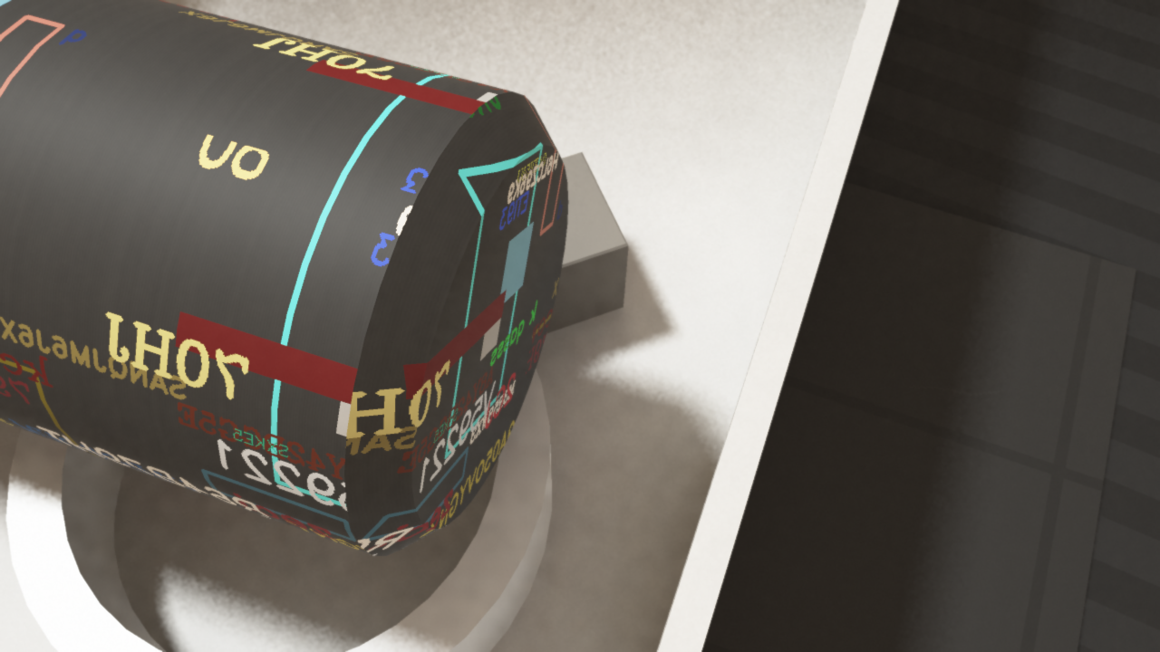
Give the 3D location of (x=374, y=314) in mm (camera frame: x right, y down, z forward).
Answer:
(-24, -1, 123)

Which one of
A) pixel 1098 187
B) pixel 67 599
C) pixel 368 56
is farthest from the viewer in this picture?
pixel 1098 187

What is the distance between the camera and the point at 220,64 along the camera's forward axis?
5.46 inches

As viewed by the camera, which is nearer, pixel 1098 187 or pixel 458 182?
pixel 458 182

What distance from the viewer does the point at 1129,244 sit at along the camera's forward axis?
24.2cm

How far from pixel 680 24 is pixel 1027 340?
0.113 meters

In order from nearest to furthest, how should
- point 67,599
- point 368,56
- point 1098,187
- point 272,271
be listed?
point 272,271 < point 368,56 < point 67,599 < point 1098,187

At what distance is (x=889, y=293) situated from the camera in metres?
0.235

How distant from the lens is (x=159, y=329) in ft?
0.424

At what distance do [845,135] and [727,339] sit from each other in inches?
2.86

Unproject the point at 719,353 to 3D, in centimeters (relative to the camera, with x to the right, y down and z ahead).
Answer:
(2.9, 0.6, 22.4)

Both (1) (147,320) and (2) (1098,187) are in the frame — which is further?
(2) (1098,187)

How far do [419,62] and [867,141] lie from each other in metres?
0.111

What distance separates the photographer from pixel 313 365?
12.5cm

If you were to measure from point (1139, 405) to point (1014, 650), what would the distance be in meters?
0.062

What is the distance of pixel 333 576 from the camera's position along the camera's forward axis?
20.1 cm

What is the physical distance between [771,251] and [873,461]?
51mm

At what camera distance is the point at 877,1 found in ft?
0.572

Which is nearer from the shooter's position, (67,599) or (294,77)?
(294,77)

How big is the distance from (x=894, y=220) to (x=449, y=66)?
11.2 cm

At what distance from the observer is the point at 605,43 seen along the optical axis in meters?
0.265

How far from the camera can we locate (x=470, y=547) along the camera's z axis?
0.589 ft

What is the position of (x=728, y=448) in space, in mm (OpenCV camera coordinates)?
(19, 16, 137)
